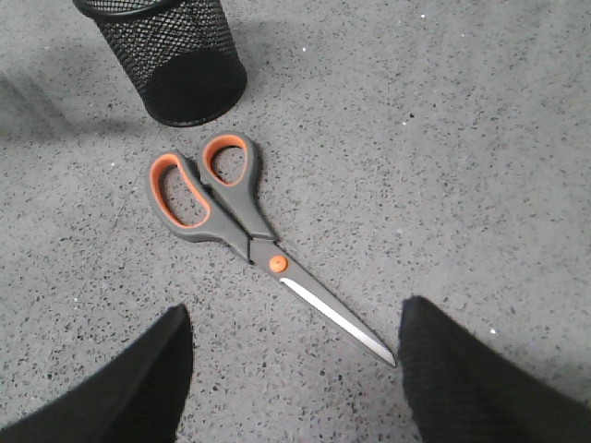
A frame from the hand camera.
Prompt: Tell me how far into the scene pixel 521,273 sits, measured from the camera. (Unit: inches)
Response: 9.4

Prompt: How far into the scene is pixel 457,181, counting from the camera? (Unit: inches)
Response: 10.8

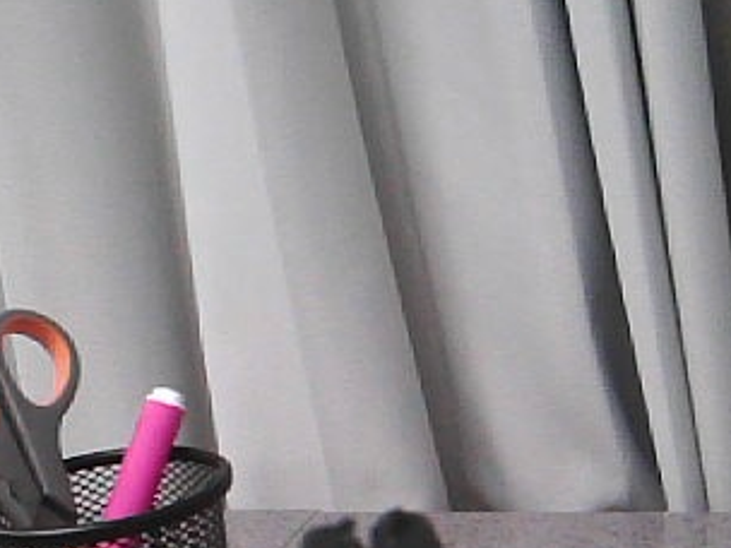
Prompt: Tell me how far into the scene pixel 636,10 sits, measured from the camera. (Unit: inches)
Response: 23.1

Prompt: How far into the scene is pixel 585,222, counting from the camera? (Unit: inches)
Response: 24.1

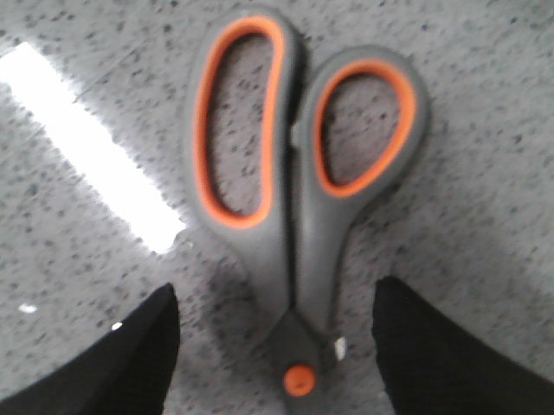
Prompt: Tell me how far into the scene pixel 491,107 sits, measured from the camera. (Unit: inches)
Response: 5.9

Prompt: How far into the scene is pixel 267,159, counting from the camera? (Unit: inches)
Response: 5.4

